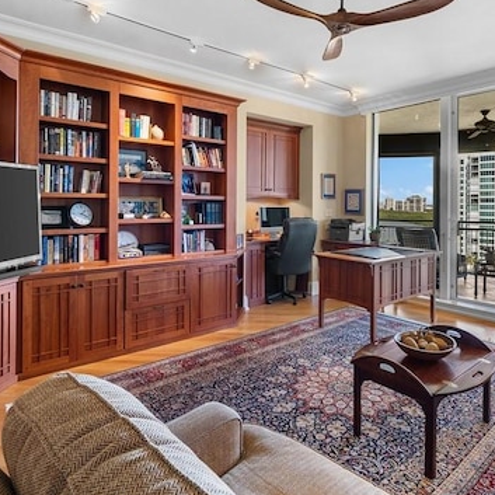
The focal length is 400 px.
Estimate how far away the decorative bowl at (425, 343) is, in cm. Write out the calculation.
Endpoints: (395, 344), (457, 344)
True span ≈ 34.1 cm
Span in the image = 457 − 395 = 62 px
Depth = focal length × true span / span in the image = 400 × 34.1 / 62 = 220.0 cm
